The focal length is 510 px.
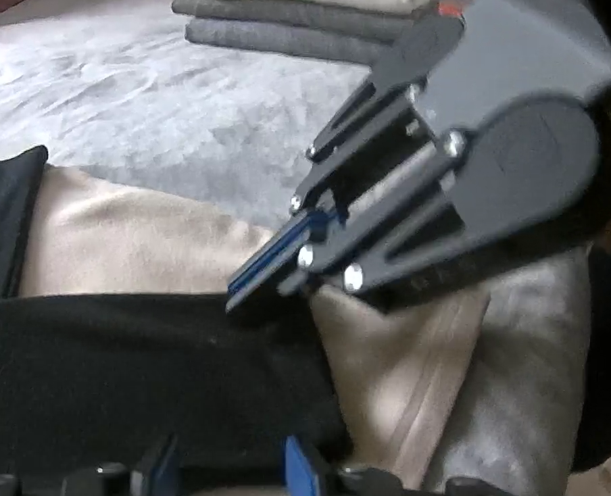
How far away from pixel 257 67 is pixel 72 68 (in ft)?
0.674

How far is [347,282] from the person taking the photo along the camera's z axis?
158 millimetres

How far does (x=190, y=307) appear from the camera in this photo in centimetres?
21.4

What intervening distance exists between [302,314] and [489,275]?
10.1 centimetres

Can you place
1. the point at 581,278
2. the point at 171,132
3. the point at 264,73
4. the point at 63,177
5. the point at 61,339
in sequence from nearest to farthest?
1. the point at 61,339
2. the point at 581,278
3. the point at 63,177
4. the point at 171,132
5. the point at 264,73

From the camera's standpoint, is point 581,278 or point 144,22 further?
point 144,22

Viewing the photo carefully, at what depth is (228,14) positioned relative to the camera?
51.5 cm

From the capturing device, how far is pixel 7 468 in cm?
14.4

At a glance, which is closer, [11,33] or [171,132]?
[171,132]

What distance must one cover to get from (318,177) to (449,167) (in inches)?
2.54

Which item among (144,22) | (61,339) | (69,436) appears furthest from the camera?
(144,22)

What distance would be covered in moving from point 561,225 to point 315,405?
109 millimetres

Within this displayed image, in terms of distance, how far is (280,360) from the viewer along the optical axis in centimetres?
19.7

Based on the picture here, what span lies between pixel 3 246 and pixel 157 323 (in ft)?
0.363

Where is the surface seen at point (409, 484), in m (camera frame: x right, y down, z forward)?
(0.039, 0.082, 0.163)

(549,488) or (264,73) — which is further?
(264,73)

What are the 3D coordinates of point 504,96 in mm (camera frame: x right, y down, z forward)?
(62, -48, 145)

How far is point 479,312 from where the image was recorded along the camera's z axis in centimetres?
22.3

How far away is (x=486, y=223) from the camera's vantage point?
12.7 centimetres

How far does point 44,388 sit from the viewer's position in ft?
0.569

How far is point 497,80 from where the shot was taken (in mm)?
150

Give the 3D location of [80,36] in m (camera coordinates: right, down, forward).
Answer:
(-0.285, -0.296, 0.592)

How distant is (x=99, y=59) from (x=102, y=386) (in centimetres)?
45.7
